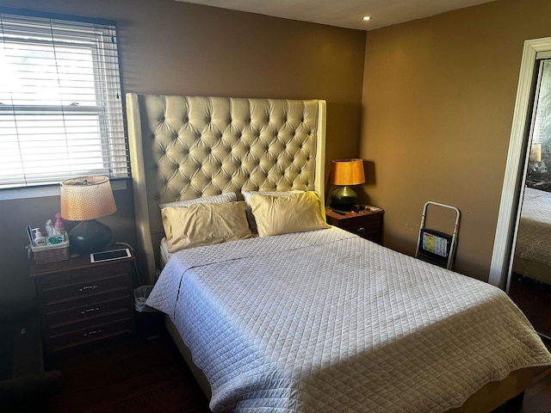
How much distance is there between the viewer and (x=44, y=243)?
2.37 m

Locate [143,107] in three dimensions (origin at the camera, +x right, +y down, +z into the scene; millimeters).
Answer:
(-932, -701, 2699)

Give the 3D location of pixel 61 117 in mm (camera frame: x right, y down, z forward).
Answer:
(-1426, -594, 2553)

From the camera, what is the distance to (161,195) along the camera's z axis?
2.88 metres

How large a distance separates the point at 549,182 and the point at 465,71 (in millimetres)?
1024

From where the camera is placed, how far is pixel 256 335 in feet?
5.38

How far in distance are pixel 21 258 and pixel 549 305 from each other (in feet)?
12.5

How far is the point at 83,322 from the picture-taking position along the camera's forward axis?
8.06 ft

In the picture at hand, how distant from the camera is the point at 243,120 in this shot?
122 inches

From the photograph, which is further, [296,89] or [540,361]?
[296,89]

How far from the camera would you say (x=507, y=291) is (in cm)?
291

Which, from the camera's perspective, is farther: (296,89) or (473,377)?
(296,89)

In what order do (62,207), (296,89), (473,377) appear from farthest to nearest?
(296,89), (62,207), (473,377)

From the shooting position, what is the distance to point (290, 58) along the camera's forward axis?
11.0 ft

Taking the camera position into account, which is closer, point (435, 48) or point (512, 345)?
point (512, 345)

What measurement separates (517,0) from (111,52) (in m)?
2.76

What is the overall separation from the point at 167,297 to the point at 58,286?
66 centimetres

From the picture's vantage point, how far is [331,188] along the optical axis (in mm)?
3918

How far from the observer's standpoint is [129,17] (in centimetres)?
262

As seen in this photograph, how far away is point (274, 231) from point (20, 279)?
1.78m

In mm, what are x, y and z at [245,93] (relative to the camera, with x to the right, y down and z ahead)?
(-248, -944, 3191)

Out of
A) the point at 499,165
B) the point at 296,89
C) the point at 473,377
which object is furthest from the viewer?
the point at 296,89

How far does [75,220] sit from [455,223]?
286 cm
